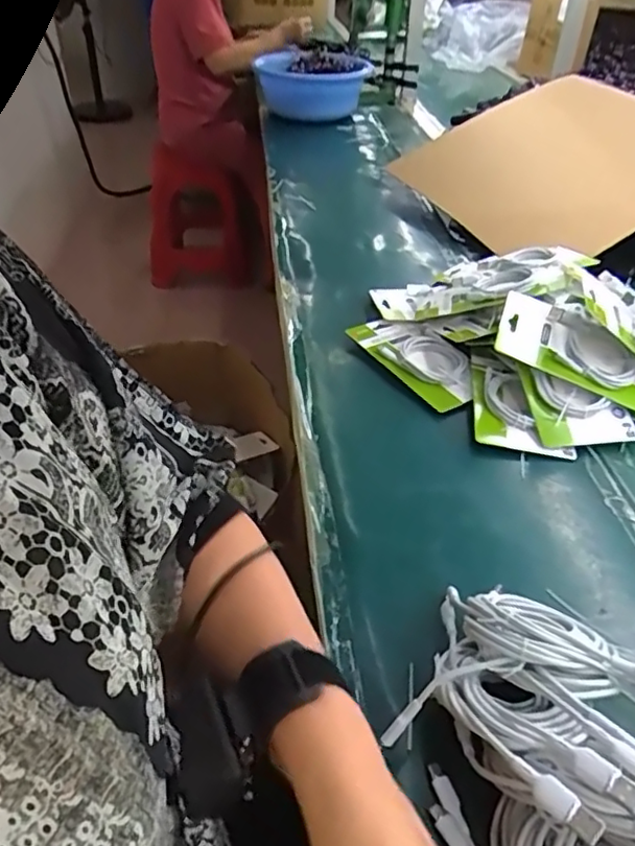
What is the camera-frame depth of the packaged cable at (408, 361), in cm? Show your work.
Opposite edges: (374, 320), (470, 401)
Real span across the line of sight ≈ 14.9 cm
Span in the image = √((470 − 374)² + (401 − 320)²) = 126 px
Focal length ≈ 620 px
Depth = focal length × real span / span in the image = 620 × 14.9 / 126 = 73.3 cm
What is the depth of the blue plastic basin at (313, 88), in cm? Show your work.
Opposite edges: (252, 67), (364, 83)
Real span across the line of sight ≈ 31.8 cm
Span in the image = √((364 − 252)² + (83 − 67)²) = 113 px
Depth = focal length × real span / span in the image = 620 × 31.8 / 113 = 174.5 cm
